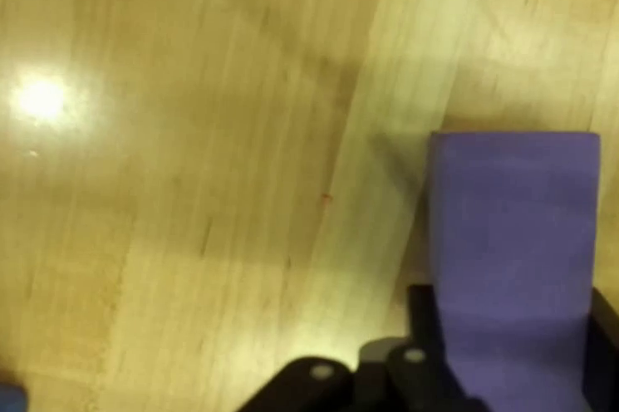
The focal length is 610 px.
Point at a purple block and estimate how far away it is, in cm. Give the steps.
Pixel: (516, 218)
Endpoints: (431, 279), (591, 286)
Span in pixels = sqrt((591 - 431)^2 + (286 - 279)^2) = 160 px
Physical span ≈ 4.0 cm
Depth = focal length * physical span / span in pixels = 610 * 4.0 / 160 = 15.2 cm
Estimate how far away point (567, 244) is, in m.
0.148
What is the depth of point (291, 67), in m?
0.174
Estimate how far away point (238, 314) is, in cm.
19.0
